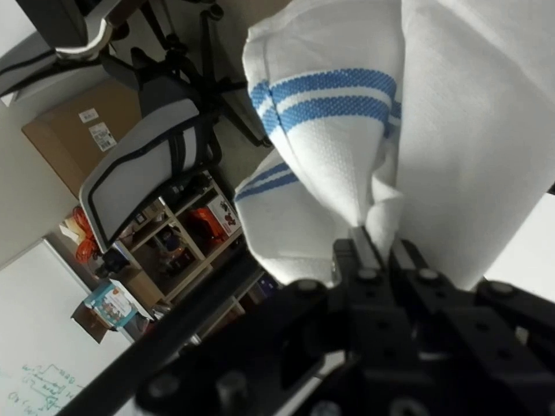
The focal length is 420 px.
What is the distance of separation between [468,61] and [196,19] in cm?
212.3

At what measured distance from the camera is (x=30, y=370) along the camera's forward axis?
3.07 metres

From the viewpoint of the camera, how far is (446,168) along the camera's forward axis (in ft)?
0.53

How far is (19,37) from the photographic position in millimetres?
1435

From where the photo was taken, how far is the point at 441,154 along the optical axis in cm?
16.1

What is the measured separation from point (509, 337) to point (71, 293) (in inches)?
145.34

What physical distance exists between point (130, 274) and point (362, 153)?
218.4cm

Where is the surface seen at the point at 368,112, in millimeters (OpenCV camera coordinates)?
(37, -38, 169)

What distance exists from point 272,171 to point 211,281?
0.17 m

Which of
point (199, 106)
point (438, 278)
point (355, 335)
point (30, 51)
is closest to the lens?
point (355, 335)

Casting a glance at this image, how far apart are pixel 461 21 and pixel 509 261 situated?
2.575 feet

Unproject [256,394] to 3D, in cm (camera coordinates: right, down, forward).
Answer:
(-0.5, 4.3, 9.7)

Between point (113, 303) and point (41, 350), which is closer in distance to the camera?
point (113, 303)

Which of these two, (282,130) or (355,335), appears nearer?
(355,335)

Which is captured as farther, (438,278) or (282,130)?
(282,130)

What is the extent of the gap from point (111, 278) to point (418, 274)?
2.19 metres

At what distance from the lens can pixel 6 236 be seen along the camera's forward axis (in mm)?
2864

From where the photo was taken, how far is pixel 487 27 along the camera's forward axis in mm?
160

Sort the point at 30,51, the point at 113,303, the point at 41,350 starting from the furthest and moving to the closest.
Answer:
the point at 41,350, the point at 113,303, the point at 30,51

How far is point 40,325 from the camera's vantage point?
316.3 cm

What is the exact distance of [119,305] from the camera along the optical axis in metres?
2.15

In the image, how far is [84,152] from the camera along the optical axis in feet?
10.43

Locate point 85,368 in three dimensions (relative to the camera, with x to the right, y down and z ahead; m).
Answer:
(-1.469, 1.239, 3.313)
